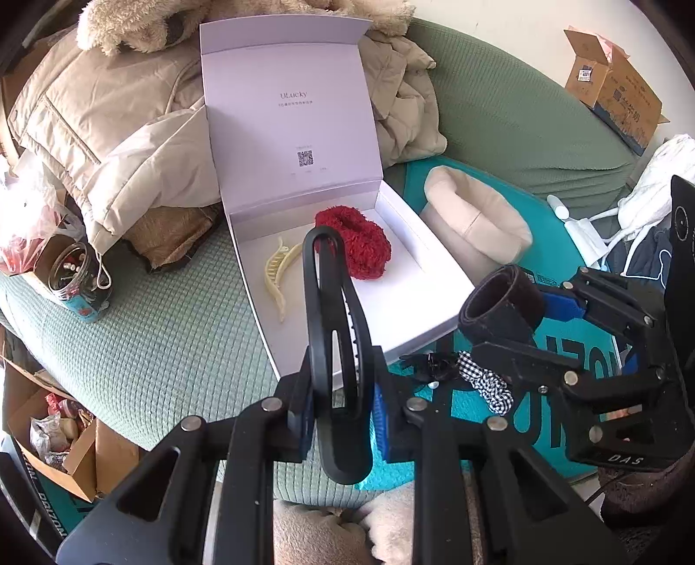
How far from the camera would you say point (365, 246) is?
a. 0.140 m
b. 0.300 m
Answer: b
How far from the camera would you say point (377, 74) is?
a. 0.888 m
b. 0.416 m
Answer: b
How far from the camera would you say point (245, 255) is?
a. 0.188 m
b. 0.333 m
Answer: b
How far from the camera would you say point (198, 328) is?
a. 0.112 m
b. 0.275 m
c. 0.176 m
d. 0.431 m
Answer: b
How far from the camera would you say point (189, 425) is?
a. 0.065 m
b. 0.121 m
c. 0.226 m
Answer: a
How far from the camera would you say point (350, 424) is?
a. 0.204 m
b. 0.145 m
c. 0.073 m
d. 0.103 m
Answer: d
